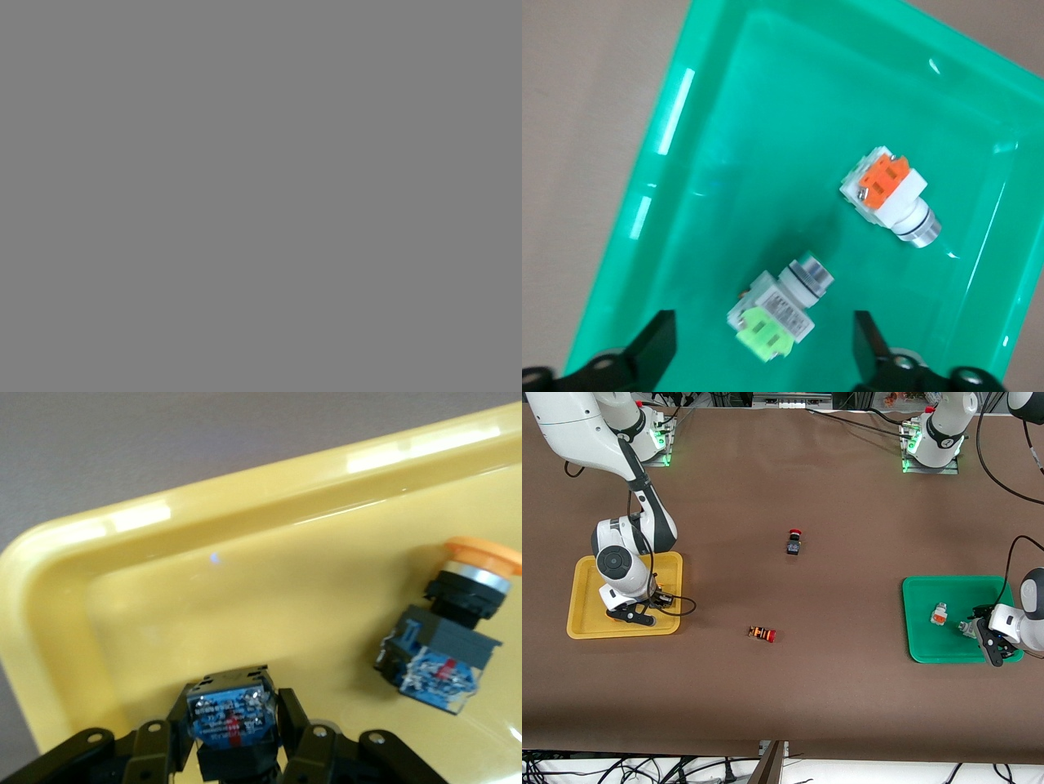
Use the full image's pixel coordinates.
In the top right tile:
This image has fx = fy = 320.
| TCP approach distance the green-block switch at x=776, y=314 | 0.021 meters |
